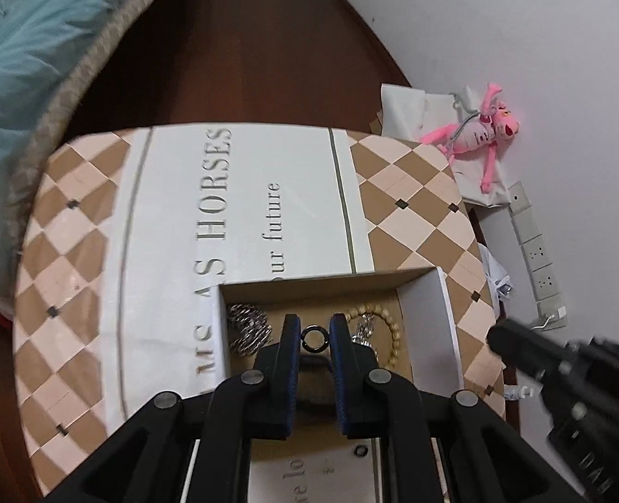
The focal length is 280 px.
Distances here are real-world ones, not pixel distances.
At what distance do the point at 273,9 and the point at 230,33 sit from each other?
0.488m

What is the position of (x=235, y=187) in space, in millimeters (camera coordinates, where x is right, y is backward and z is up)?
(-77, -282, 66)

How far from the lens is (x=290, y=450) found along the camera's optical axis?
205 mm

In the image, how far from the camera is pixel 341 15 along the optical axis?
1.404 m

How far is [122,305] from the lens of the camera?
21.5 cm

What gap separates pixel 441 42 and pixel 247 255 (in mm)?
1143

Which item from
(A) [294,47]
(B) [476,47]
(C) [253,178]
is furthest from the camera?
(A) [294,47]

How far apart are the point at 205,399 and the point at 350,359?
1.96 inches

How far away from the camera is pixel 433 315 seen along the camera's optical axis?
0.729ft

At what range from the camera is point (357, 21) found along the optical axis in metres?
1.344

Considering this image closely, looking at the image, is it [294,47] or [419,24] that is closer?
[419,24]

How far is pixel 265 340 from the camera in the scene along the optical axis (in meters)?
0.234

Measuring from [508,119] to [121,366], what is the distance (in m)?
0.944

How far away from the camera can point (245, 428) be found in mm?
67

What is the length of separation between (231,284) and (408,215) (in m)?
0.227

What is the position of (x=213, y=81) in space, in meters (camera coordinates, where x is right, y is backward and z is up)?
(-0.382, -0.924, 0.670)

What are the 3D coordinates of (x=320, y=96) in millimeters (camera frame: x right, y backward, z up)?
(44, -1008, 616)

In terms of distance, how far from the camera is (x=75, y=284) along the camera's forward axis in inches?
8.15

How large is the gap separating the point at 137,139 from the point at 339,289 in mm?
288

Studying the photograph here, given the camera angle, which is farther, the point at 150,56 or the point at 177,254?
the point at 150,56

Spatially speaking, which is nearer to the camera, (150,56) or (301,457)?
(301,457)

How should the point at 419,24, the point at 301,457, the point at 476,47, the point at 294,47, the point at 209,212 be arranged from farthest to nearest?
the point at 294,47 → the point at 419,24 → the point at 476,47 → the point at 209,212 → the point at 301,457

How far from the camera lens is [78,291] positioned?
0.676 ft
